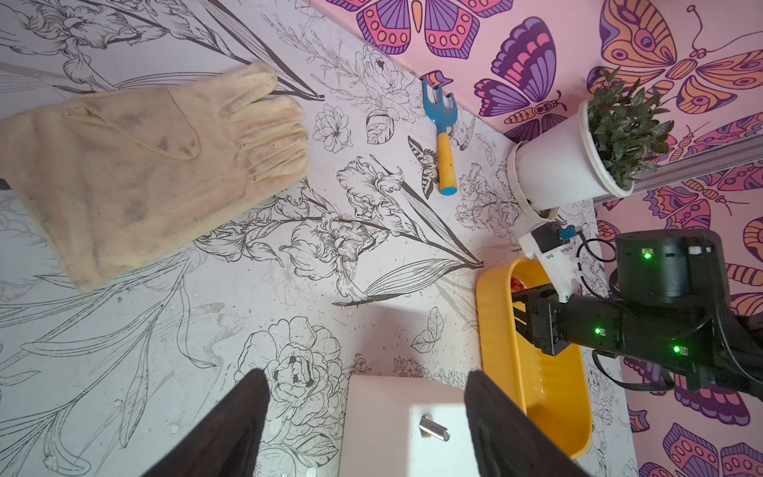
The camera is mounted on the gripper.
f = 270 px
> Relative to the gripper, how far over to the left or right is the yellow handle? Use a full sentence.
The left-right offset of the yellow handle with respect to the end effector is 12.3 cm to the right.
